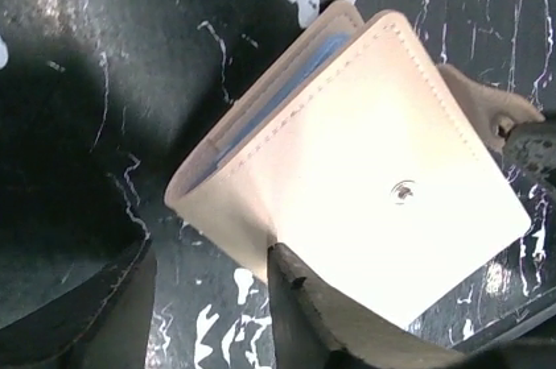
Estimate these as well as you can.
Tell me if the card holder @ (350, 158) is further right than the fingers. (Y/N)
Y
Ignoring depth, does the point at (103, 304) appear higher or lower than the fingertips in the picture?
lower
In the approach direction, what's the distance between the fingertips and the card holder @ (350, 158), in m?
0.015 metres
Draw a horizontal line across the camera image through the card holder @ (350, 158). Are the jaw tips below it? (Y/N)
Y
